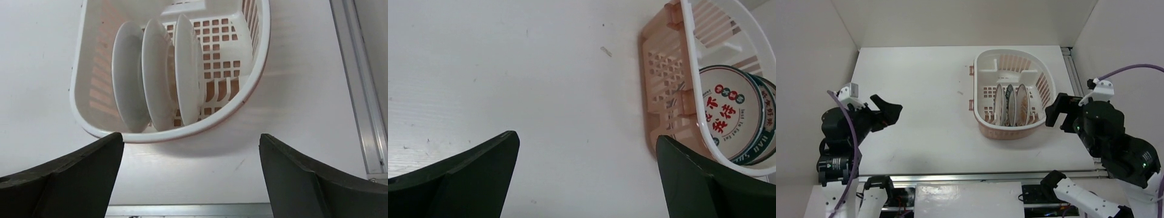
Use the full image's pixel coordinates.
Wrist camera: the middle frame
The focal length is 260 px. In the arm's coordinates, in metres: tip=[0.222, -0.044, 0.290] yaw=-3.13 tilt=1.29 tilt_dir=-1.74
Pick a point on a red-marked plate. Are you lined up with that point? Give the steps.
Red-marked plate: pixel (728, 113)
Spot straight below the gripper: (494, 176)
Offset right in the image ≈ 0.380 m
Offset up in the image ≈ 0.127 m
Image right, in the arm's axes = (cos(yaw), sin(yaw)) = (cos(-3.13), sin(-3.13)) = (-1.000, -0.012)
Image up, in the arm's axes = (-sin(yaw), cos(yaw)) = (0.012, -1.000)
Move = offset right · image right + offset up · image up = 0.380 · (-1.000, -0.012) + 0.127 · (0.012, -1.000) = (-0.378, -0.132) m
New position = tip + move = (0.222, -0.044) + (-0.378, -0.132) = (-0.156, -0.176) m
Distance to move = √((-0.378)² + (-0.132)²) = 0.400 m
Lined up (within 0.02 m)? 0.400 ≥ 0.02, so no
